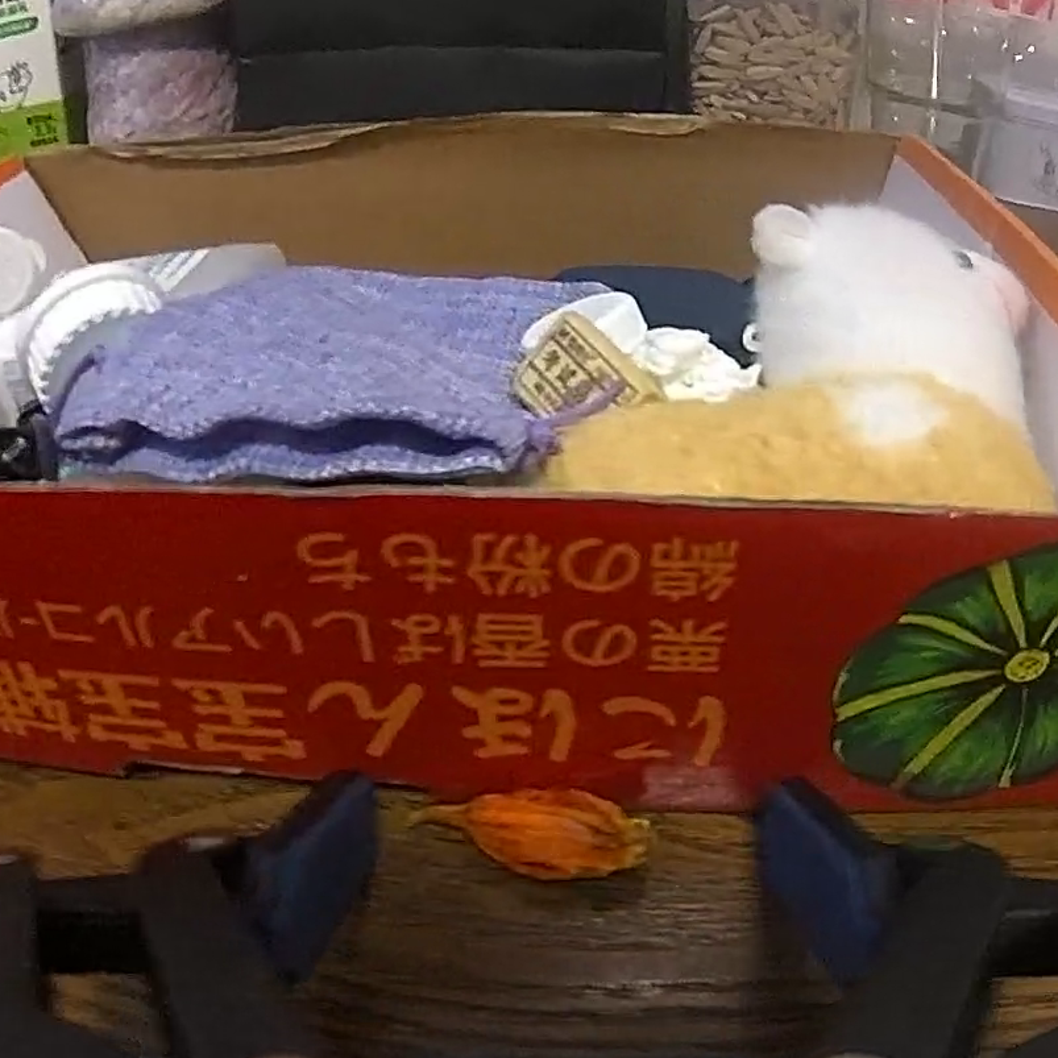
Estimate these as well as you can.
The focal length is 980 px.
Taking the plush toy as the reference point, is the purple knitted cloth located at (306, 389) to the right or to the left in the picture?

left

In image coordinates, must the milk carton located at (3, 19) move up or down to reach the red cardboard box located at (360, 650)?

down

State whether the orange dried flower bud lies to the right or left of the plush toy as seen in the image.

left

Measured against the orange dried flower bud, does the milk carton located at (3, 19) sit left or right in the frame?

left

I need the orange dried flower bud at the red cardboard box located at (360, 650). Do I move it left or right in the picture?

left

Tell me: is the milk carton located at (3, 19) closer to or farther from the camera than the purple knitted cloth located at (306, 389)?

farther

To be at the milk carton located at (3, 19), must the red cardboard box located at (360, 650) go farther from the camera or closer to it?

farther

